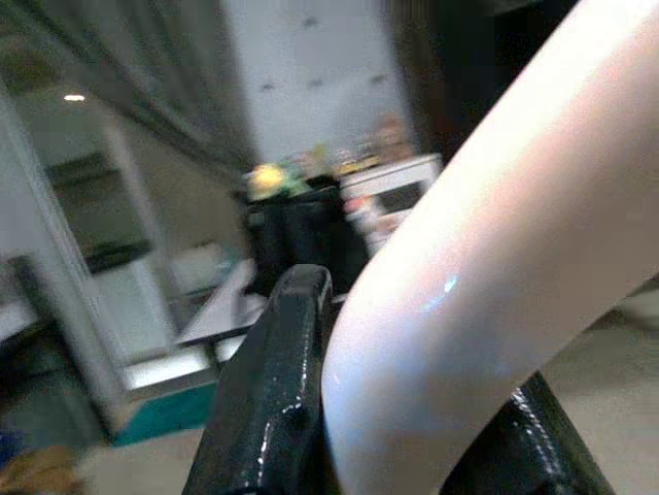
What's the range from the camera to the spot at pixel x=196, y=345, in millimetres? The spot at pixel x=196, y=345 sits about 962 mm away.
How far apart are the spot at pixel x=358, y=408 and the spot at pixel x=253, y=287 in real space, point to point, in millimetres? That's roughly 918 mm.
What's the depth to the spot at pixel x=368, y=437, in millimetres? Roughly 57 mm.
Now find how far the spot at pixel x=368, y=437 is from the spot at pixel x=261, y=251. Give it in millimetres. Looks like 829 mm.
